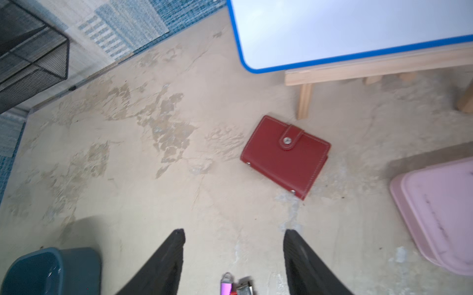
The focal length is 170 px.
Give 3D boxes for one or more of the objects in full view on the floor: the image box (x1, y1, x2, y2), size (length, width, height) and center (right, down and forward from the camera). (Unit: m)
1. red leather wallet: [240, 116, 331, 200]; [0.103, 0.079, 0.022]; [0.069, 0.009, 0.247] m

